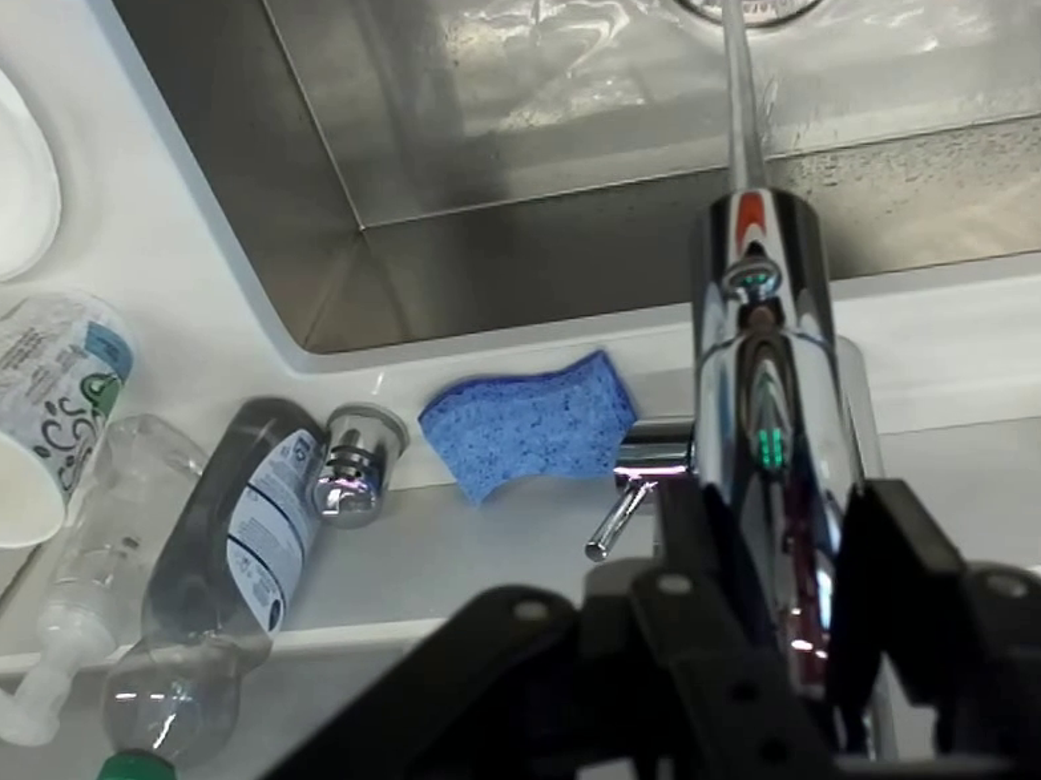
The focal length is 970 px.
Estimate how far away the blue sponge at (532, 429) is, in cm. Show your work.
Physical size: about 11.0 cm
Opposite edges: (436, 451), (632, 407)
Size in pixels = sqrt((632 - 436)^2 + (451 - 407)^2) = 201 px
Distance = focal length * physical size / size in pixels = 970 * 11.0 / 201 = 53.1 cm
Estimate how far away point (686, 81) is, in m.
0.598
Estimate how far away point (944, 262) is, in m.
0.506
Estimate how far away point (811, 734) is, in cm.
9.1
